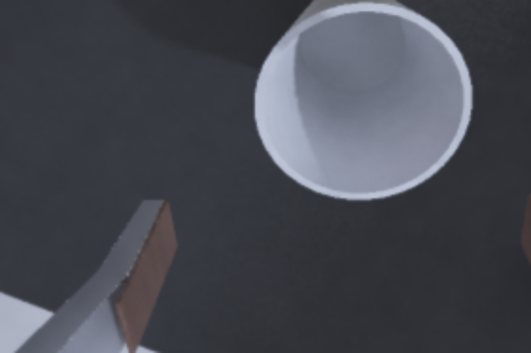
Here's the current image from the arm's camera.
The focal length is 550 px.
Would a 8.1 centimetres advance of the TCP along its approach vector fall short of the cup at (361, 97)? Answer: Yes.
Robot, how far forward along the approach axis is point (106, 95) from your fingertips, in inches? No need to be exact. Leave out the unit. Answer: 5
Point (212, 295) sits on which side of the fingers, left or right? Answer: left
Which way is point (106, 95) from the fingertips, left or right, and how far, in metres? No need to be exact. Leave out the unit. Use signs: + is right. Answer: -0.13
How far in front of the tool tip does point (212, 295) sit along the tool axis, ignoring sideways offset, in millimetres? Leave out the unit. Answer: 129
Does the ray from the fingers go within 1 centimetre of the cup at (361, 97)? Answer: No.
